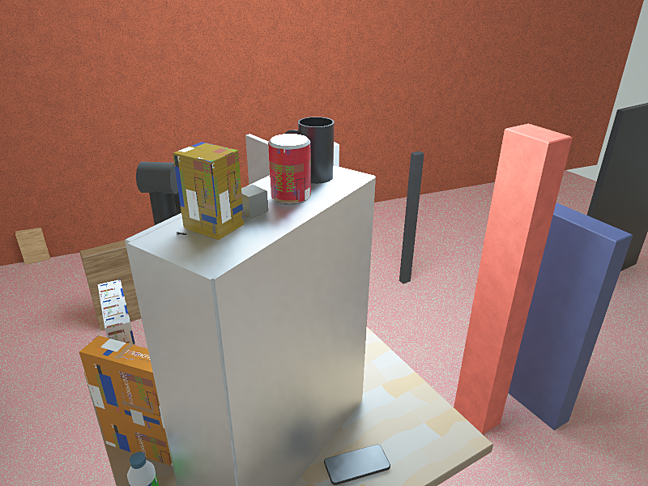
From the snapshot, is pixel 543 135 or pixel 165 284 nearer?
pixel 165 284

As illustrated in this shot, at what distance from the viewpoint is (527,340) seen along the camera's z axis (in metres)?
2.34

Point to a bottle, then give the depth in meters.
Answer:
(141, 471), 1.025 meters

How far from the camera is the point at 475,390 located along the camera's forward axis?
2273 millimetres

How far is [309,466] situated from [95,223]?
302.5 centimetres

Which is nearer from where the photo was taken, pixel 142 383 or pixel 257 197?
pixel 257 197

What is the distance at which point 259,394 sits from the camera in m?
0.90

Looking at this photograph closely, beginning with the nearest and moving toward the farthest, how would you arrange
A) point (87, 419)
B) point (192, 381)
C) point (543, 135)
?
1. point (192, 381)
2. point (543, 135)
3. point (87, 419)

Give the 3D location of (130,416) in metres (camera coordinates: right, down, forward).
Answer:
(-0.430, 0.385, 1.132)

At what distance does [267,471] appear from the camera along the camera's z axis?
1.01 m

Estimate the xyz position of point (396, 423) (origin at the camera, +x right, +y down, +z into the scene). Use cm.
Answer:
(18.2, 45.3, 128.3)

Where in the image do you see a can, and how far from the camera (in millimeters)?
(290, 168), 882 millimeters

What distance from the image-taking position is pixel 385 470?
116.2 centimetres

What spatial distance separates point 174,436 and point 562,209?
1.75 m

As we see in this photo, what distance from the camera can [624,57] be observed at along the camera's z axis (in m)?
4.80

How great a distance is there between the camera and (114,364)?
3.472 feet

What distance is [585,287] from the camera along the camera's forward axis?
6.597ft

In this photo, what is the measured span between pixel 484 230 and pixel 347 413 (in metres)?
3.06

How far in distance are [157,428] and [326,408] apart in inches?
14.66
